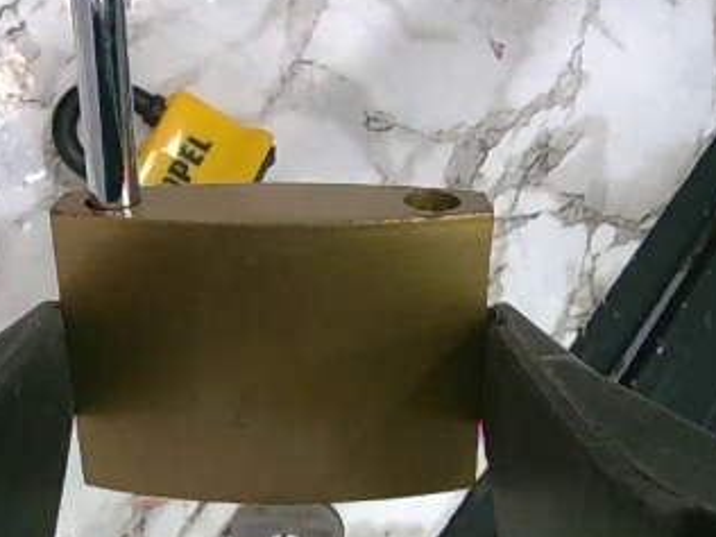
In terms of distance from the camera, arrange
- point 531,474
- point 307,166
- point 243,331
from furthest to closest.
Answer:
point 307,166 → point 243,331 → point 531,474

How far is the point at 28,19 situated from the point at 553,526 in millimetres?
236

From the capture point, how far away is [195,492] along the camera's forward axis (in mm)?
146

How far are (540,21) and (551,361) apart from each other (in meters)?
0.292

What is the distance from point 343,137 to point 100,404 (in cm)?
20.0

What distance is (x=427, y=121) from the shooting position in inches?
13.51

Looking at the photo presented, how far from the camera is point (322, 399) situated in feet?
0.455

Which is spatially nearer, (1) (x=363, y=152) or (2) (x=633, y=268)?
(1) (x=363, y=152)

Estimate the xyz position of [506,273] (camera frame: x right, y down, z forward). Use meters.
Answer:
(0.059, 0.001, 0.356)

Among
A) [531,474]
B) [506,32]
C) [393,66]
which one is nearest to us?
[531,474]

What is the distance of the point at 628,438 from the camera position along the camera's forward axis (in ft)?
0.298

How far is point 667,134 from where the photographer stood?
40.9 centimetres

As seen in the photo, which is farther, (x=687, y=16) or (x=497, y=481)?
(x=687, y=16)

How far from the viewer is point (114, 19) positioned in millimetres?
121

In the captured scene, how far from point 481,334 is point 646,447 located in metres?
0.052

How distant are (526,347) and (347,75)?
0.223 metres

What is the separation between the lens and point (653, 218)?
0.400m

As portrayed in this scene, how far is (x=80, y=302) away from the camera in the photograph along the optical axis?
13.4cm

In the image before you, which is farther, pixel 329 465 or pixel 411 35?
pixel 411 35

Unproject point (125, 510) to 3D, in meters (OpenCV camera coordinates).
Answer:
(-0.072, 0.074, 0.275)

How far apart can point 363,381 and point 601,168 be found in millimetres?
277

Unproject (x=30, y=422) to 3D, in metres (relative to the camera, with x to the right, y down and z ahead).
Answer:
(-0.043, 0.020, 0.117)

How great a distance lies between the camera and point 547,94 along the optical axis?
37.5 cm
